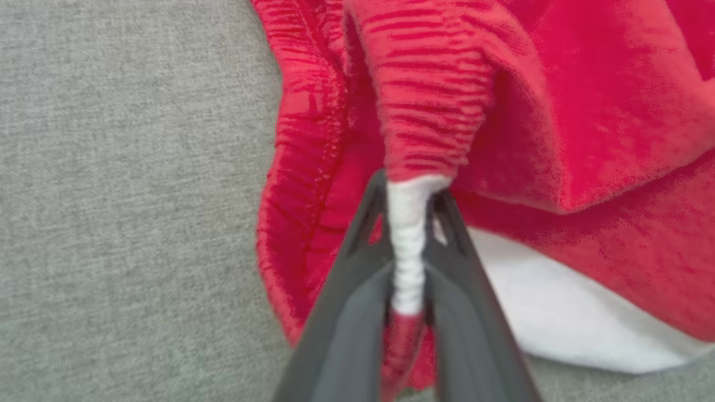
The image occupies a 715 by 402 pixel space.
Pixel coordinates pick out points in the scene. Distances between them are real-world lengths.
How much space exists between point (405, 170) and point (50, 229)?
0.309 feet

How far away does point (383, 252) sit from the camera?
3.20 inches

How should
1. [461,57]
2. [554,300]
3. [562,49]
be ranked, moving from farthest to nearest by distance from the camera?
[554,300], [562,49], [461,57]

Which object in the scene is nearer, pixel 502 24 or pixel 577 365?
pixel 502 24

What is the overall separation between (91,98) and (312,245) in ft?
0.257

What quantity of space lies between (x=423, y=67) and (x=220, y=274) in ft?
0.248

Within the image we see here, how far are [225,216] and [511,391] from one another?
0.297 ft

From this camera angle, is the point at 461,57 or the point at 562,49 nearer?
the point at 461,57

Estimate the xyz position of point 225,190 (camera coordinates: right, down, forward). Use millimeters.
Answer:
(-36, -3, 134)

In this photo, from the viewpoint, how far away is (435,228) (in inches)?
3.42

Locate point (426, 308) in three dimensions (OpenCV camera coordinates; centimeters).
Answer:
(1.1, 1.7, 8.0)

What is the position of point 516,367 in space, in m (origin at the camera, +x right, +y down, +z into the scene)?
(0.021, 0.022, 0.064)

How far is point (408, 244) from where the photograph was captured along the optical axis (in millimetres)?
80

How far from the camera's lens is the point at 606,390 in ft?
0.424

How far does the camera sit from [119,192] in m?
0.130

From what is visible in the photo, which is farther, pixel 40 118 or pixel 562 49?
pixel 40 118

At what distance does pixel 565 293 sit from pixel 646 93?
2.22 inches

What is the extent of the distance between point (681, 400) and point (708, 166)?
0.221ft

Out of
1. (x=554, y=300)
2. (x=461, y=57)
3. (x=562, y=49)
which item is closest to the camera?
(x=461, y=57)

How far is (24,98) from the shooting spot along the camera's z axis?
13.8 centimetres

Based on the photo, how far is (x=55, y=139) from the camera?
0.133 meters

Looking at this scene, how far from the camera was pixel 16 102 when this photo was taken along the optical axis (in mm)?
137

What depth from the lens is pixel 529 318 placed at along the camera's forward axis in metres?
0.125
